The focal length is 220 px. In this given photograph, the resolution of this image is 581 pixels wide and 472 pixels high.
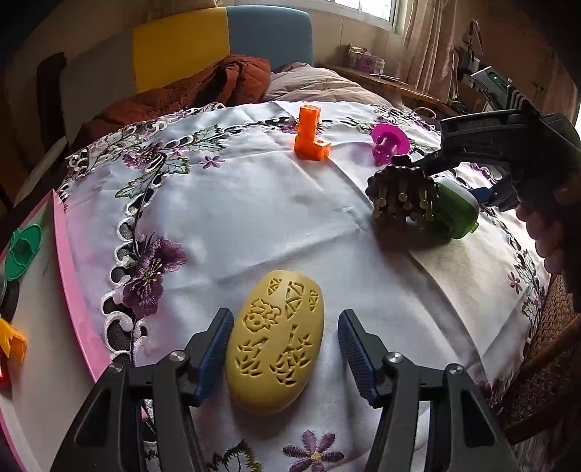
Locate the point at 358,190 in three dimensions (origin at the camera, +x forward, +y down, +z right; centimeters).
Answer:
(20.8, -6.3, 7.2)

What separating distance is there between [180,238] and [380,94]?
3.302 feet

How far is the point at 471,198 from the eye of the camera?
15.1 cm

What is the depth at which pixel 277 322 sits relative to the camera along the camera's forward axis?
9.4cm

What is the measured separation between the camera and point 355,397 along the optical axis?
0.320 ft

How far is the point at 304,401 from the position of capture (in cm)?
9.6

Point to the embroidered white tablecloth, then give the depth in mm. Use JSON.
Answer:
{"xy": [272, 218], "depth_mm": 174}

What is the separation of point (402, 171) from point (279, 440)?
19.7 cm

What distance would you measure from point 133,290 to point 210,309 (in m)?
0.064

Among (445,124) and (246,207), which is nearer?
(445,124)

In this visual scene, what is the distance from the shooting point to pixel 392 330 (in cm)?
12.2

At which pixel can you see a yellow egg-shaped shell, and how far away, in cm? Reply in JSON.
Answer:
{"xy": [275, 343], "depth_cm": 8.7}

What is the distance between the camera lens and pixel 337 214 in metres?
0.183

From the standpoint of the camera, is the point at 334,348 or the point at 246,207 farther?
the point at 246,207

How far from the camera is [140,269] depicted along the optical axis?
0.139 metres

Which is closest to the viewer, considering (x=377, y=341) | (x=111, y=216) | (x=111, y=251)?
(x=377, y=341)

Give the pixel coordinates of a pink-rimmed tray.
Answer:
(66, 255)

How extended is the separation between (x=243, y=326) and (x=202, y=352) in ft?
0.074

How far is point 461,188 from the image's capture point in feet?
0.520

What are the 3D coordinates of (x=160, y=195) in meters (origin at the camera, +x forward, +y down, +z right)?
(0.181, -0.054, -0.117)
